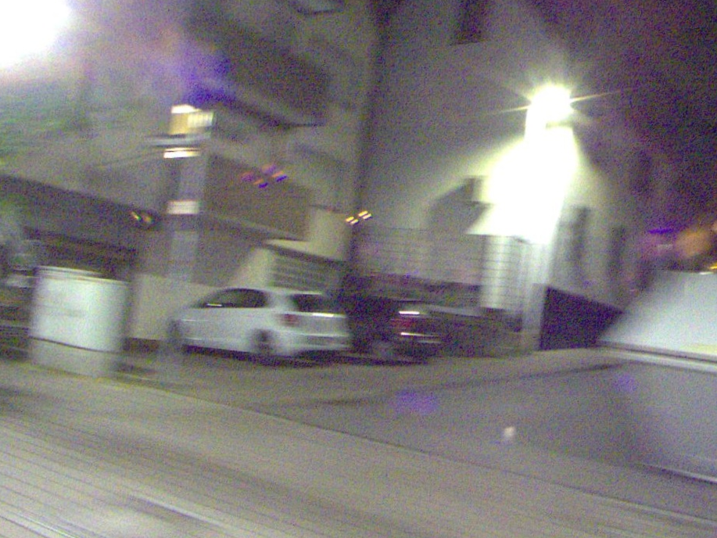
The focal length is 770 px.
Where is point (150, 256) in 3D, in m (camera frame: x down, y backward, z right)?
(-0.21, -18.23, -4.43)

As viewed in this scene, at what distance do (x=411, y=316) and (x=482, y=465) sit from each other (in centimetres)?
915

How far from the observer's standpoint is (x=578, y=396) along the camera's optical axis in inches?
507

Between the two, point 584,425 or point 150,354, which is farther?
point 150,354

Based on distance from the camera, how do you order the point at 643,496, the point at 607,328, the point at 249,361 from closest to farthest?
the point at 643,496, the point at 249,361, the point at 607,328

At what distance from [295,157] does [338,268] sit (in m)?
3.31

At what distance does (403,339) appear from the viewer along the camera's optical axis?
643 inches

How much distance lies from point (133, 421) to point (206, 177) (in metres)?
9.13

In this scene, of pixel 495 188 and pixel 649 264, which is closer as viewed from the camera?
pixel 495 188

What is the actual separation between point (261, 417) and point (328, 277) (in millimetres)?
12718

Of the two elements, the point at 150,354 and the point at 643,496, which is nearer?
the point at 643,496

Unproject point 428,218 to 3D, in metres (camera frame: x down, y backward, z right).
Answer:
(-1.37, -22.21, 2.04)

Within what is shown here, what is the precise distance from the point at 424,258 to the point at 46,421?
1480 centimetres

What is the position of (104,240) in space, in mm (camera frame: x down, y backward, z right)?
(-511, -17490, -5133)

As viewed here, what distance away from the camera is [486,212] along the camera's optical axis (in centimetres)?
2094

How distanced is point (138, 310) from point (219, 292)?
2962mm

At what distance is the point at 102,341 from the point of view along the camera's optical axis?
11752mm

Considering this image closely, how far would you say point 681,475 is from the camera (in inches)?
292

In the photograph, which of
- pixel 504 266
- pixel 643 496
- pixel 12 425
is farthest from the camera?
pixel 504 266

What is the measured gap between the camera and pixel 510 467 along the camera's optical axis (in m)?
7.58

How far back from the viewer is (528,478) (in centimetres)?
719

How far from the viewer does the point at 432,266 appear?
20346 millimetres

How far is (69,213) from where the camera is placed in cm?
1683
